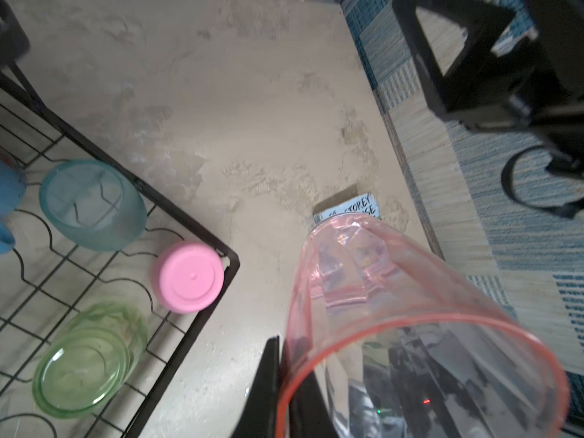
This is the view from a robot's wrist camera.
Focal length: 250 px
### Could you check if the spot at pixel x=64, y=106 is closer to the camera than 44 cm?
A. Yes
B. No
A

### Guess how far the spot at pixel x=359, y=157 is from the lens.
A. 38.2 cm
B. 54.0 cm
B

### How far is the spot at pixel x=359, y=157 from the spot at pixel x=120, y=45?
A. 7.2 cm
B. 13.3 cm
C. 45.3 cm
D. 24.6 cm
C

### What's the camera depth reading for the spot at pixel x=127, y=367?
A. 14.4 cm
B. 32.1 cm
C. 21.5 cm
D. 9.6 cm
C

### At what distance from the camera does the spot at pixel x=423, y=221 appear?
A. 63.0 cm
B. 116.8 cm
A

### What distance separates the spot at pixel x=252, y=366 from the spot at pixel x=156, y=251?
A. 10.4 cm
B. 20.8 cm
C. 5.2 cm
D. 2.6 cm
B

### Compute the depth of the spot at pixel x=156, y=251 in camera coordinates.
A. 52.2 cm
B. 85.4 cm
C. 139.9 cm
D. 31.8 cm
D

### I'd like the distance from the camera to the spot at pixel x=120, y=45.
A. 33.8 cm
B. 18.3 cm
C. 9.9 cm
A

